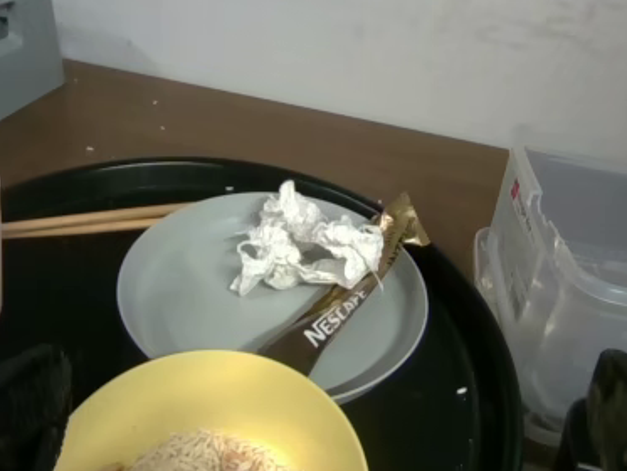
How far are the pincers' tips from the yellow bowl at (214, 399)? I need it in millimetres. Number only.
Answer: 169
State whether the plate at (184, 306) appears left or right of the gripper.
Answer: left
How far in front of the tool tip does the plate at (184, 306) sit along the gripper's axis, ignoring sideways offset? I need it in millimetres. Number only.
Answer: 194
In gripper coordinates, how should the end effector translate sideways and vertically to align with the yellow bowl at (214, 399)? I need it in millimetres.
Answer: left: 51, down: 121
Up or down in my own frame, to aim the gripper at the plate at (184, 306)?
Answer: down
